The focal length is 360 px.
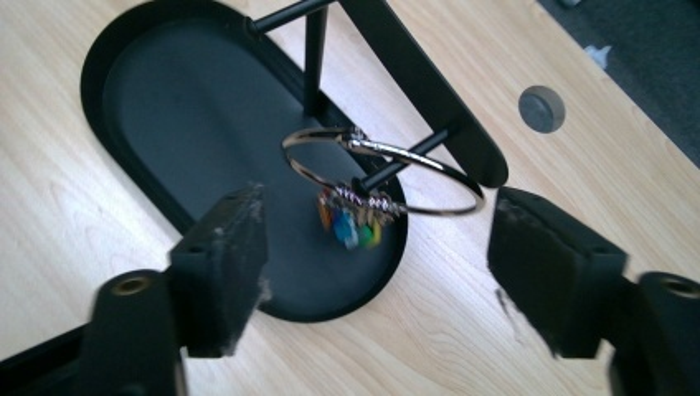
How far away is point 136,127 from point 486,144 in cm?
28.8

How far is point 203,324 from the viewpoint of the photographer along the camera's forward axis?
2.77 inches

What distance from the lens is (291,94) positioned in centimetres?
31.7

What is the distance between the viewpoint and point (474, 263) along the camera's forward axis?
317 mm

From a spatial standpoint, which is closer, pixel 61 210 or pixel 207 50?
pixel 61 210

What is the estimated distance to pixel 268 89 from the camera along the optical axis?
31.5cm

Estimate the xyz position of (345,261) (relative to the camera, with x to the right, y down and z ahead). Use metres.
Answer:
(-0.003, 0.053, 0.300)

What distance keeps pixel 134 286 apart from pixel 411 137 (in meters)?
0.288

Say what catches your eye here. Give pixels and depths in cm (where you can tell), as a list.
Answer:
- black rack (428, 91): 12.4 cm
- tray (124, 106): 29.7 cm
- key ring (383, 169)

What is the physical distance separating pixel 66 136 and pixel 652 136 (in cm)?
54.3

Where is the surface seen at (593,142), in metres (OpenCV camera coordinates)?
(0.241, -0.054, 0.352)

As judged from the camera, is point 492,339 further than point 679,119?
No

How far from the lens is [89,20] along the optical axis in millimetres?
307

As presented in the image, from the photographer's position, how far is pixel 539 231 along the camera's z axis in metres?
0.077

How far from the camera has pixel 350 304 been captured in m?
0.294

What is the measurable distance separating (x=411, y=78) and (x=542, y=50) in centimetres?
31.0

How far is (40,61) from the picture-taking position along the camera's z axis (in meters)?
0.297

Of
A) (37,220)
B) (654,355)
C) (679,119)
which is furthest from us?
(679,119)
